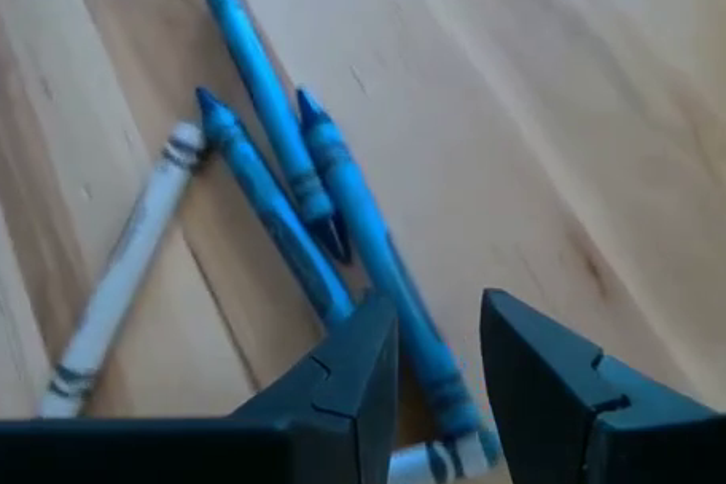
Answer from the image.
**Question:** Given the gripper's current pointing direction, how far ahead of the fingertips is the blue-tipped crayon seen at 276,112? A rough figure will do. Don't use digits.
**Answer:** Four centimetres

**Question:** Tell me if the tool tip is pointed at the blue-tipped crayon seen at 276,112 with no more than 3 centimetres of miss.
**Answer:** No

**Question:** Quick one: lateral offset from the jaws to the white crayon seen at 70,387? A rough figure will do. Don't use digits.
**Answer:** Left by nine centimetres

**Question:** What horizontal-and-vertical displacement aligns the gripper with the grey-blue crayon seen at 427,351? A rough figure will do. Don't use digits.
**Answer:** Left by zero centimetres, down by one centimetre

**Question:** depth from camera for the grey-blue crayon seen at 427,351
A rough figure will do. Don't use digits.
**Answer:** Eleven centimetres

